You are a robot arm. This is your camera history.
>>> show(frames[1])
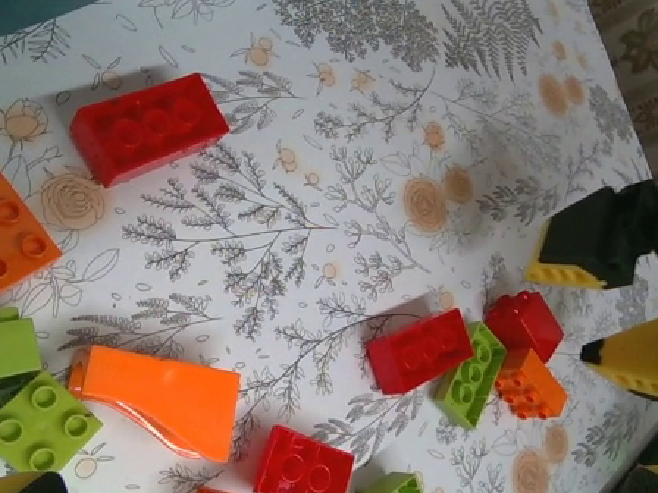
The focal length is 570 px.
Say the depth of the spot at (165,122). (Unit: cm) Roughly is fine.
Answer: roughly 27 centimetres
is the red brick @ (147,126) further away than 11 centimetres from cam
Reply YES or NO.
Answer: YES
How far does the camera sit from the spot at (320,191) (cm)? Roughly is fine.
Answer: roughly 34 centimetres
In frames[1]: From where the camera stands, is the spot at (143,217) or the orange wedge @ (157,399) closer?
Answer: the orange wedge @ (157,399)
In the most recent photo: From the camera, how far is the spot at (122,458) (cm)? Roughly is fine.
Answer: roughly 24 centimetres
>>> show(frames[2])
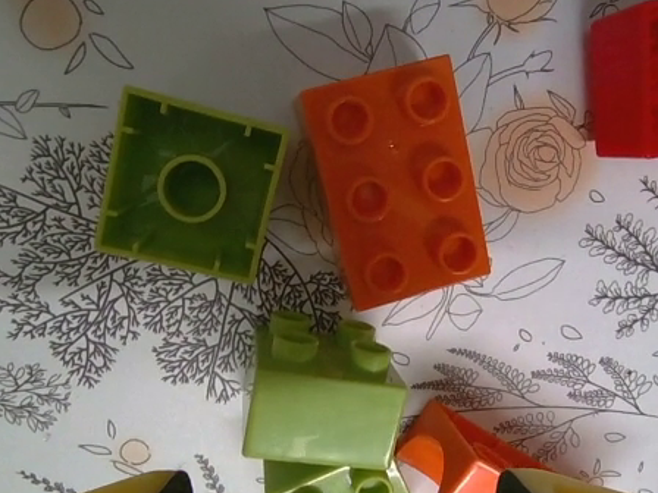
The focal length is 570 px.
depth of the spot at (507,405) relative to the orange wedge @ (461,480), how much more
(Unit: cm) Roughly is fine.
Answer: roughly 3 centimetres
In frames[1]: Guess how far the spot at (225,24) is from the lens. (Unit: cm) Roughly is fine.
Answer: roughly 33 centimetres
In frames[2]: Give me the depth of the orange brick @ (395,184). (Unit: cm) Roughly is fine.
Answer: roughly 12 centimetres
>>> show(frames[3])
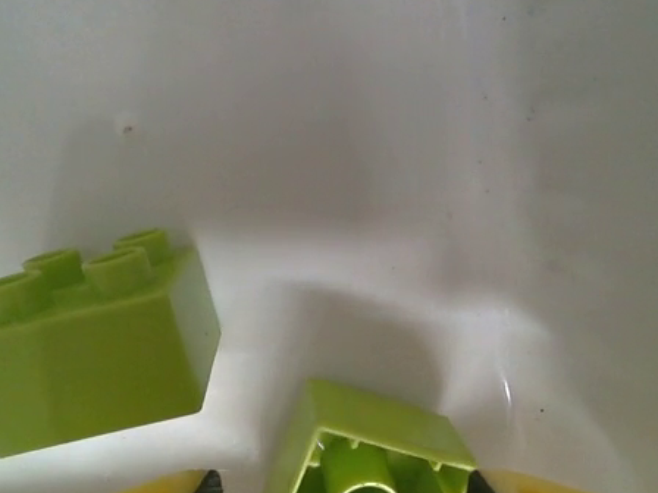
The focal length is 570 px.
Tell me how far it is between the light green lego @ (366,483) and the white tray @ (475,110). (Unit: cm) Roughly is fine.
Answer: roughly 7 centimetres
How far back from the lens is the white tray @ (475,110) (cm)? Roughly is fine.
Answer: roughly 11 centimetres
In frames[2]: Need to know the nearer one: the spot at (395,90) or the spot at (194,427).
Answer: the spot at (395,90)
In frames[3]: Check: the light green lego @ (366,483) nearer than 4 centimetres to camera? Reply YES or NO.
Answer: NO
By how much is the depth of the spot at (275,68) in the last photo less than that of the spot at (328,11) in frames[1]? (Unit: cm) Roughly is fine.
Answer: 27 centimetres
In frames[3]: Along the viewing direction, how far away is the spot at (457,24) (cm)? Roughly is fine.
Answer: roughly 10 centimetres
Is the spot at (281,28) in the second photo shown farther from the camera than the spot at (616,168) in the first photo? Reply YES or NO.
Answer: NO
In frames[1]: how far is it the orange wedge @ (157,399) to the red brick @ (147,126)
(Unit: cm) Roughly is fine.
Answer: roughly 12 centimetres
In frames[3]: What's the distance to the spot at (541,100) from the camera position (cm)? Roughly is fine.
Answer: roughly 11 centimetres
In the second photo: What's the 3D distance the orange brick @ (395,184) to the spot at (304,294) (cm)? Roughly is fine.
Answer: roughly 4 centimetres
